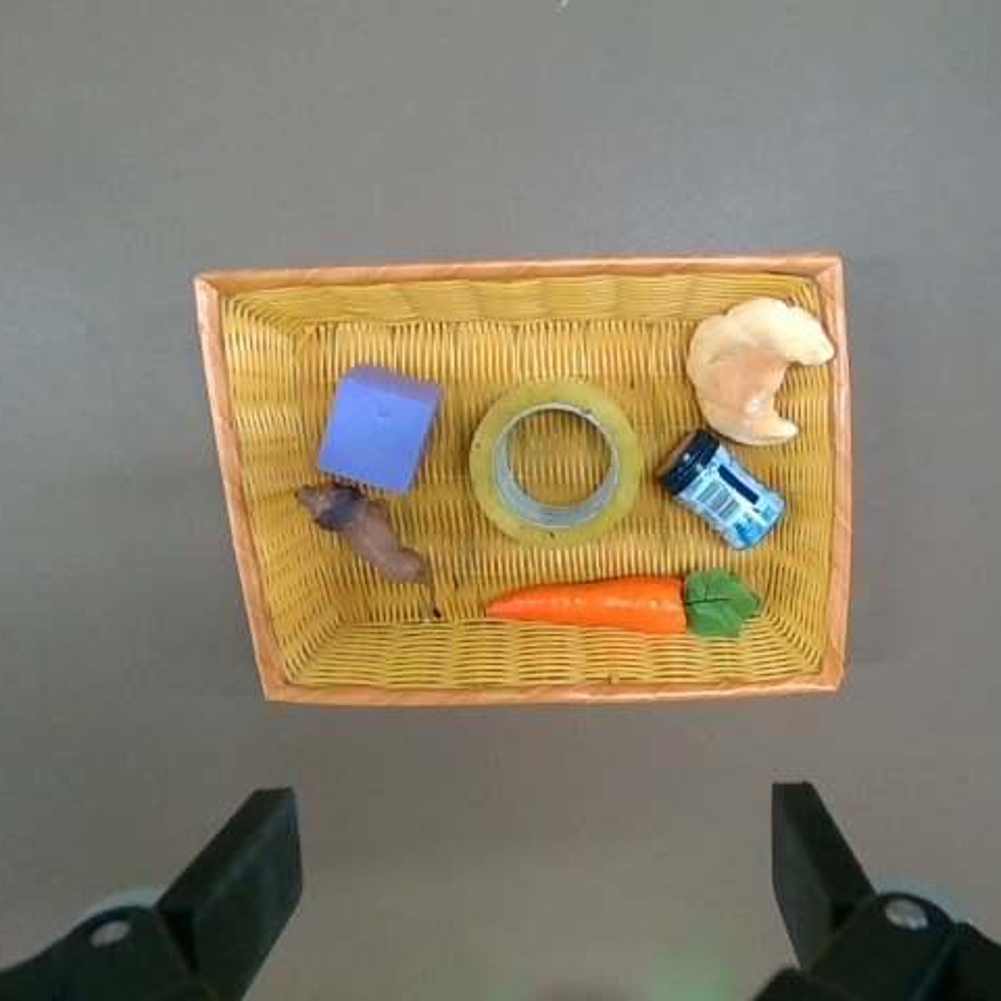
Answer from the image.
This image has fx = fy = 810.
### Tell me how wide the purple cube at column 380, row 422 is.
0.060 meters

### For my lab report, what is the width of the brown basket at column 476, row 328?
0.392 meters

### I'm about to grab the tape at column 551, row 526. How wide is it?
0.109 meters

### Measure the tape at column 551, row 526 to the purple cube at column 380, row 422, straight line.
0.128 meters

